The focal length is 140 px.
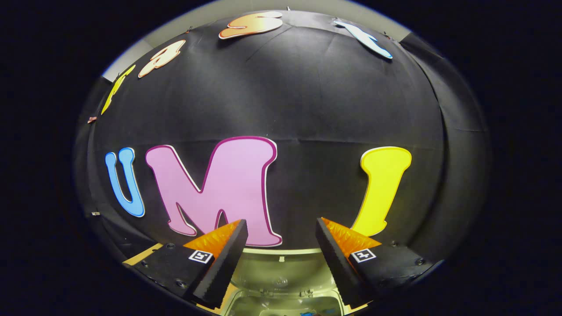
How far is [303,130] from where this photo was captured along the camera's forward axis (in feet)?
0.890

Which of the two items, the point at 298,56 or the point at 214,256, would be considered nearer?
the point at 214,256

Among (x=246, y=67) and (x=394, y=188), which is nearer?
(x=246, y=67)

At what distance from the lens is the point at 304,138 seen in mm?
274

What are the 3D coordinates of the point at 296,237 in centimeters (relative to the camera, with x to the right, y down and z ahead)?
(3.9, 21.6, 31.4)

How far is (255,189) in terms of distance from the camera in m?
0.291

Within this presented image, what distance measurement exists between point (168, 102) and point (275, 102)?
306 mm

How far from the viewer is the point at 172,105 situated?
26.5 cm

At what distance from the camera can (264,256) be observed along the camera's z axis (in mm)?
117

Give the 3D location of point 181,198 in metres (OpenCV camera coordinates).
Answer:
(-0.267, 0.108, 0.300)

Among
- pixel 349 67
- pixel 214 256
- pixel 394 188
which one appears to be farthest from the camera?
pixel 394 188

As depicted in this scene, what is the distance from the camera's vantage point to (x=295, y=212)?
30.0 cm

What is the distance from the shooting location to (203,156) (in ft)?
0.929

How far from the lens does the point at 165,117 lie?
269 mm

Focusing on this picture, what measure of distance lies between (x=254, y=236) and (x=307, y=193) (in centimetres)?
18.9

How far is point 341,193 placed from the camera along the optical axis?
0.290m

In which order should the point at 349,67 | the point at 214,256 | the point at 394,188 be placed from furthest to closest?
the point at 394,188 > the point at 349,67 > the point at 214,256

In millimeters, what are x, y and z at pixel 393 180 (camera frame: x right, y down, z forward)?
(288, 51, 276)

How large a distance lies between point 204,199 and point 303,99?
1.119 feet

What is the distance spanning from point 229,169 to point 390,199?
1.372ft

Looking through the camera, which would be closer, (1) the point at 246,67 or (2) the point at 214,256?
(2) the point at 214,256

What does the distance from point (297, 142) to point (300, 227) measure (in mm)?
223

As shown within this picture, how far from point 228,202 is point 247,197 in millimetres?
52
